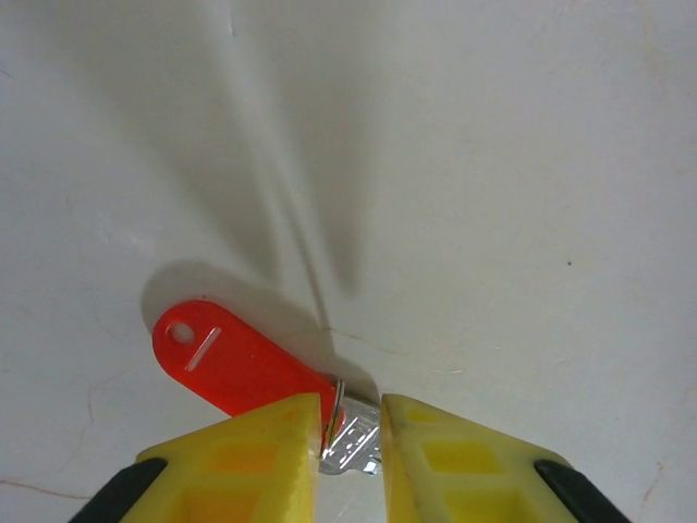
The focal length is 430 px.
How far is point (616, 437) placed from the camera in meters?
0.108

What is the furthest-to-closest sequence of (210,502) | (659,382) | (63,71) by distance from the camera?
(659,382)
(63,71)
(210,502)

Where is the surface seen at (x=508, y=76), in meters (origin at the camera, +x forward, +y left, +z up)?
(0.081, -0.031, 0.035)

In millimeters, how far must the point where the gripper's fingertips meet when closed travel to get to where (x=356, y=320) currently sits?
20

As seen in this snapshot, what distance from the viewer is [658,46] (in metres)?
0.079

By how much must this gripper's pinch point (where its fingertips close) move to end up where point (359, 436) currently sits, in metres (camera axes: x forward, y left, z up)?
(0.013, -0.002, -0.010)

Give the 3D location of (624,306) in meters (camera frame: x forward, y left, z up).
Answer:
(0.096, -0.063, -0.010)

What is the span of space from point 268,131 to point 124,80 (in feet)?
0.094

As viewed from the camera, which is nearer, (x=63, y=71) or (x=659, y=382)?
(x=63, y=71)

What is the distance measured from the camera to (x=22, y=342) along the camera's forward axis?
0.099 meters

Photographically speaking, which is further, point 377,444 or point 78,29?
point 377,444

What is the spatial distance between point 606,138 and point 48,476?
156mm

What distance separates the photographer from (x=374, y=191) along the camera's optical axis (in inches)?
3.46

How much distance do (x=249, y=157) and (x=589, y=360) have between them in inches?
3.54

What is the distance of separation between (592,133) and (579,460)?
0.082 m

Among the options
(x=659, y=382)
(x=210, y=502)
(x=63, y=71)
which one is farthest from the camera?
(x=659, y=382)

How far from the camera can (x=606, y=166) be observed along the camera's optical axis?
86mm

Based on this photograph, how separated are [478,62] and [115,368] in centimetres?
10.4

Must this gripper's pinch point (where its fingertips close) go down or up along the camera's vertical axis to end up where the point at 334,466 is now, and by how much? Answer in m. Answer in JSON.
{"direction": "down", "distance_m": 0.020}

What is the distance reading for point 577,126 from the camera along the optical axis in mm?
84

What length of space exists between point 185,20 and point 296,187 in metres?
0.036

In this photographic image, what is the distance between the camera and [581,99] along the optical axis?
0.270 ft

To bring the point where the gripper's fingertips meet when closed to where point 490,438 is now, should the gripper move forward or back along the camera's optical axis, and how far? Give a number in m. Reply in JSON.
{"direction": "back", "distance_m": 0.023}

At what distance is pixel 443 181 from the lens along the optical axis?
0.087 meters

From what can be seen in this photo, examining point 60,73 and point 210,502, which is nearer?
point 210,502

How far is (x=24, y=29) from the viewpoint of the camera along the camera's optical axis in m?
0.079

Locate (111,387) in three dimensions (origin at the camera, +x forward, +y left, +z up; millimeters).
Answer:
(103, 57, -31)
